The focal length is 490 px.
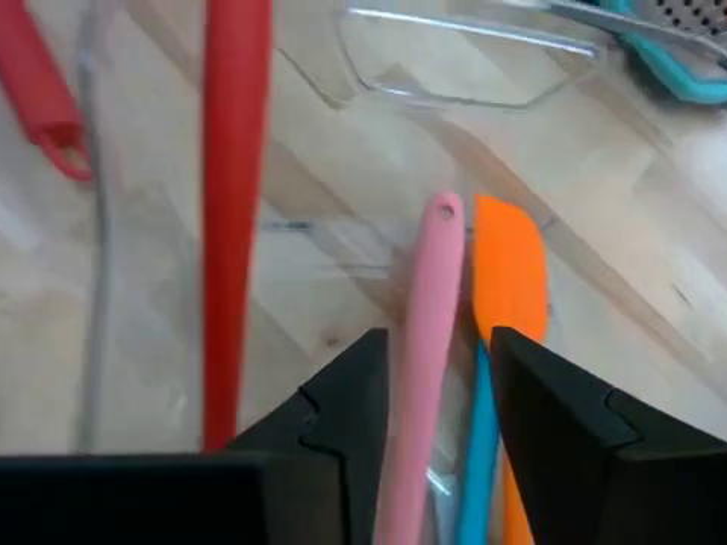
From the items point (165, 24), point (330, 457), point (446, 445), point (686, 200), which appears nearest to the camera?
point (330, 457)

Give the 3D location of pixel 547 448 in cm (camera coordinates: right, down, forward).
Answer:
(2.9, 2.8, 7.6)

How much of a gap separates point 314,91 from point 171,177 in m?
0.073

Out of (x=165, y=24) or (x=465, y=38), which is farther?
(x=465, y=38)

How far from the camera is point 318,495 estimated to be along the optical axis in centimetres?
4.6

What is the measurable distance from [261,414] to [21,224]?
10.3 centimetres

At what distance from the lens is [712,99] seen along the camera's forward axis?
26.4 cm

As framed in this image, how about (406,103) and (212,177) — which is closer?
(212,177)

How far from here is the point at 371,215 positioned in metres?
0.207

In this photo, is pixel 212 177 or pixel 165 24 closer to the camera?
pixel 212 177

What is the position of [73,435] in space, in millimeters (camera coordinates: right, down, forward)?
(-88, 50, 157)

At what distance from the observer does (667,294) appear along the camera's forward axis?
0.753 ft

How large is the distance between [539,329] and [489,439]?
0.149 ft

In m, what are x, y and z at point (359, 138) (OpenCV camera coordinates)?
(-0.001, -0.059, 0.218)

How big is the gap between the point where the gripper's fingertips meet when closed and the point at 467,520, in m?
0.090

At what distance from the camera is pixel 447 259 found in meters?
0.181

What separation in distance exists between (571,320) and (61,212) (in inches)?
8.04

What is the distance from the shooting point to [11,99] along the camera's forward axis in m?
0.181

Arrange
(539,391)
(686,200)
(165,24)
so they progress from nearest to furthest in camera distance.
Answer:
(539,391) → (165,24) → (686,200)

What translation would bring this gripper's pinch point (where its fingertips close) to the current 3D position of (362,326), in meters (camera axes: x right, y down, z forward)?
(-0.019, 0.002, 0.081)

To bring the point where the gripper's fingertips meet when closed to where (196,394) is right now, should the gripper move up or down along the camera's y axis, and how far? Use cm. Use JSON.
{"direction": "down", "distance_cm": 2.2}

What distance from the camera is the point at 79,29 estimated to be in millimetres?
206

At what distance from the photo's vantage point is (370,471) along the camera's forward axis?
81 mm

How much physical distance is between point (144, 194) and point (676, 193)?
0.259 m

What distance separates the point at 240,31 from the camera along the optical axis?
3.21 inches

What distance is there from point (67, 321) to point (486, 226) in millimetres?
154

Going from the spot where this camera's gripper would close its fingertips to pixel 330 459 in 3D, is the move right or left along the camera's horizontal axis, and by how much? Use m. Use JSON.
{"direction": "left", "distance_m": 0.023}
